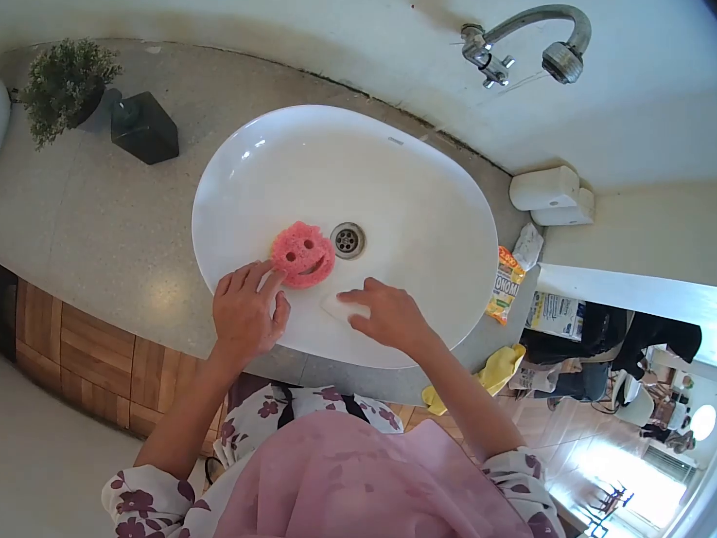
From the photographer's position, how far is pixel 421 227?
0.50 meters

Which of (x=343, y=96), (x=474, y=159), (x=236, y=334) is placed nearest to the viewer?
(x=236, y=334)

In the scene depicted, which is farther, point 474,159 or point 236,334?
point 474,159

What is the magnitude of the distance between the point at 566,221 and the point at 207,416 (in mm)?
793

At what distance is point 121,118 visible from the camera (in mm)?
278

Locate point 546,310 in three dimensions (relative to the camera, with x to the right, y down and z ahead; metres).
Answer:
(0.759, 0.161, 1.024)

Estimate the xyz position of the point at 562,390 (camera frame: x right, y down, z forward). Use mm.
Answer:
(1359, 774, 1507)

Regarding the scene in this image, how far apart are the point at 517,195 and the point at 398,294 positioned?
0.46 metres

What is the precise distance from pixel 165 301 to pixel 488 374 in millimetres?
712

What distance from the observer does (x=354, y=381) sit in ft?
1.87

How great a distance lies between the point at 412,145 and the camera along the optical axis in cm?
43.9

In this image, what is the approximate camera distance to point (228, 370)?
340mm

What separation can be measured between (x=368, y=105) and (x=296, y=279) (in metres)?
0.37

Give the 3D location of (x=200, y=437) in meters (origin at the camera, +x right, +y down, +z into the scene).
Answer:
(-0.192, 0.211, 0.293)

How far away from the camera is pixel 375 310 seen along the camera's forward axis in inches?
15.27

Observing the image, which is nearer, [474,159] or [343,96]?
[343,96]

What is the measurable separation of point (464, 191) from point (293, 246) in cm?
29.2

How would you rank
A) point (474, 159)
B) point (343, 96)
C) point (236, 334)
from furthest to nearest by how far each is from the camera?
point (474, 159)
point (343, 96)
point (236, 334)

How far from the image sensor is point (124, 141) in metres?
0.31

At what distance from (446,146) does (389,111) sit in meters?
0.14

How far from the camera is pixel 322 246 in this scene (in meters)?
0.46

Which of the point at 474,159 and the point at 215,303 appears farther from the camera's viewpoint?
the point at 474,159

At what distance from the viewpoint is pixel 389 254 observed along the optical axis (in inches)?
20.77
